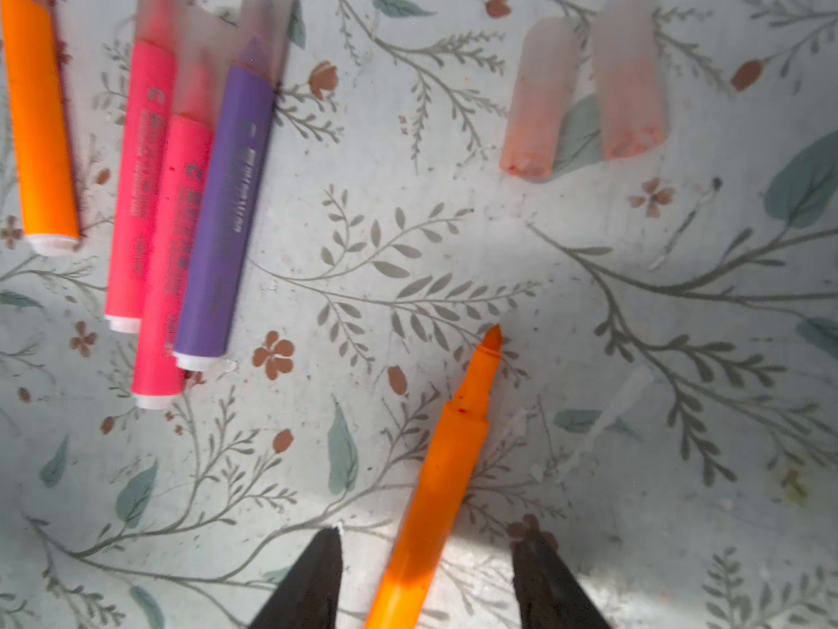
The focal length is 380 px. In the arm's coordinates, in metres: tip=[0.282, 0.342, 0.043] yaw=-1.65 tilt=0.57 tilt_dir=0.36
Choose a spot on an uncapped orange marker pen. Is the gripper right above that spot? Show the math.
Uncapped orange marker pen: at (453, 449)
Going straight down, the gripper lands at: (442, 519)
Offset right in the picture ≈ 0.003 m
Offset up in the picture ≈ 0.019 m
Picture right, in the arm's axes = (cos(yaw), sin(yaw)) = (cos(-1.65), sin(-1.65)) = (-0.079, -0.997)
Picture up, in the arm's axes = (-sin(yaw), cos(yaw)) = (0.997, -0.079)
Move = offset right × picture right + offset up × picture up = 0.003 × (-0.079, -0.997) + 0.019 × (0.997, -0.079) = (0.019, -0.004) m
Target = tip + move = (0.282, 0.342) + (0.019, -0.004) = (0.301, 0.338) m
Length of the move = √(0.019² + (-0.004)²) = 0.019 m
Lined up (within 0.02 m)? 0.019 < 0.02, so yes
